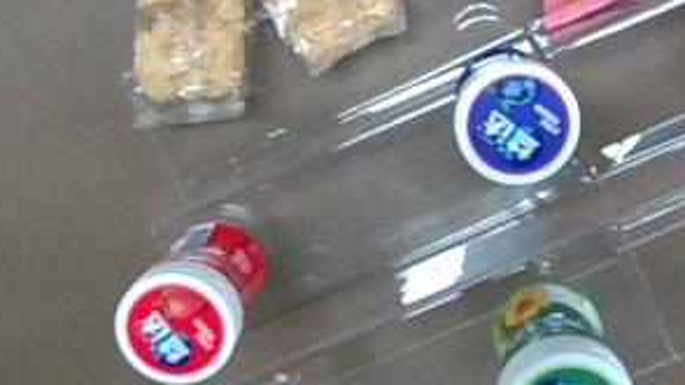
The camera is 557 mm above the table.
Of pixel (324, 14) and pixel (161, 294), pixel (324, 14) is lower.
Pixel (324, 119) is 0 mm above the table.
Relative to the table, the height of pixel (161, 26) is 43 mm.
